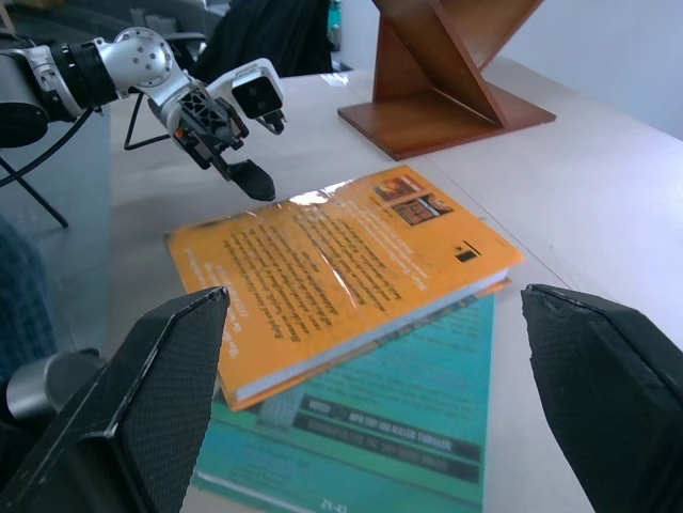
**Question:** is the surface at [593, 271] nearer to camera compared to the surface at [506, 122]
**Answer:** yep

